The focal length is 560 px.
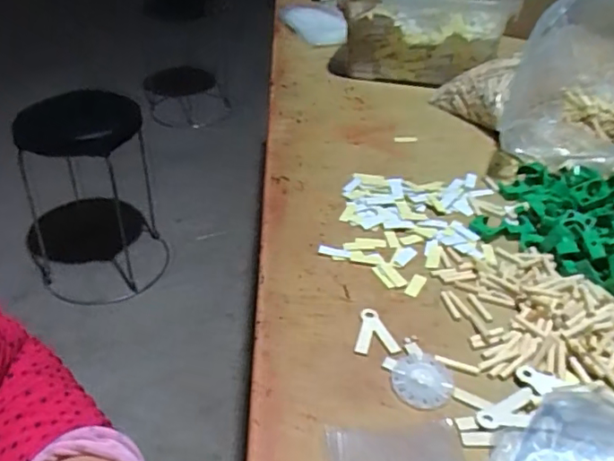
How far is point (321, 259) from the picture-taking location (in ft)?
1.59

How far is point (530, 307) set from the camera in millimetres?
431

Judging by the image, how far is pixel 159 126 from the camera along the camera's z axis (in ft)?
6.74

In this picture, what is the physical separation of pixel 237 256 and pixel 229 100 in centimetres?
77.3

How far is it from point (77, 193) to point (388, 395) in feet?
4.36

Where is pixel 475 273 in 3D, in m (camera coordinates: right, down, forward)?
(0.136, 0.035, 0.467)

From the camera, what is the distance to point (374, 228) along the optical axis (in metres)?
0.52

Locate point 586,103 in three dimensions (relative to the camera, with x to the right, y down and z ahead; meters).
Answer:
(0.315, -0.143, 0.656)

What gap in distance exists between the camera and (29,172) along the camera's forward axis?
1339mm

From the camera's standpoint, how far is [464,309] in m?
0.44

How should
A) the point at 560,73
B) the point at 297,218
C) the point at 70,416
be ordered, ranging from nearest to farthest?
the point at 70,416
the point at 297,218
the point at 560,73

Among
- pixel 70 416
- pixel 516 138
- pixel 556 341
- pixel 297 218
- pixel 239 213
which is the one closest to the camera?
pixel 70 416

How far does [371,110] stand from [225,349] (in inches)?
30.35

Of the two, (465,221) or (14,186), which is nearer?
(465,221)

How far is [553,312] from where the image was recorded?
0.41 m

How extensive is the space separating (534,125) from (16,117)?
115.9 cm

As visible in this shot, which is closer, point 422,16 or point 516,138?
point 516,138

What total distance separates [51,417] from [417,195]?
38.3cm

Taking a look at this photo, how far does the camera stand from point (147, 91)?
227.9 cm

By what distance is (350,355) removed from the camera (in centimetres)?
39.9

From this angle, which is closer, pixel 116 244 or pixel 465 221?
pixel 465 221

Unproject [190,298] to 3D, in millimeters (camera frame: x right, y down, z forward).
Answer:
(-299, 173, 1426)

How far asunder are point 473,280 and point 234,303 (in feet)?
3.32
